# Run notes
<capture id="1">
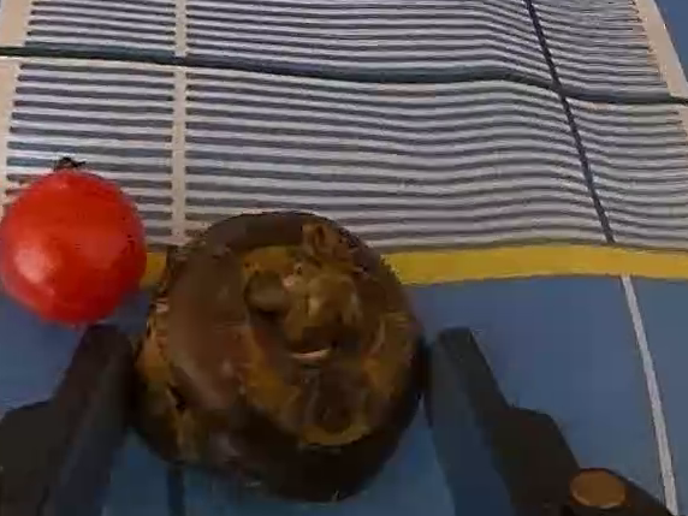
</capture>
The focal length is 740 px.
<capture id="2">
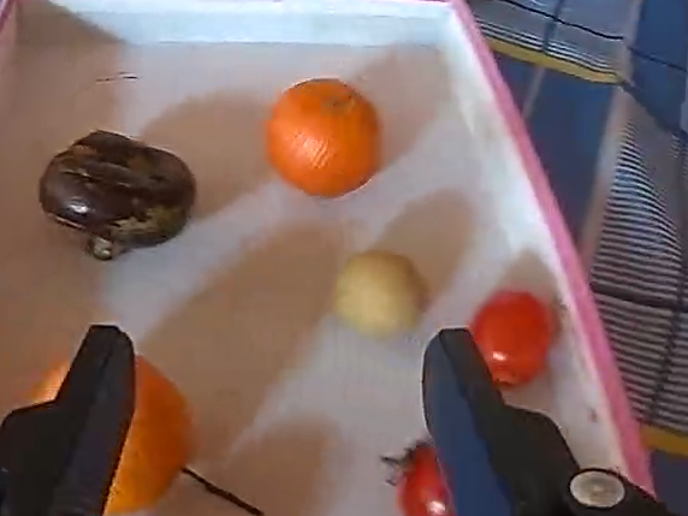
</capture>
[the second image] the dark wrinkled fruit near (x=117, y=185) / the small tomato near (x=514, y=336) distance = 12.3 centimeters.
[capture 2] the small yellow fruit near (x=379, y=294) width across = 2.6 centimeters.
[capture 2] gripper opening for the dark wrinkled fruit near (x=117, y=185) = 4.2 centimeters.
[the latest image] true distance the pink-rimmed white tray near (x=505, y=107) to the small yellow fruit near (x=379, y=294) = 9.2 centimeters.
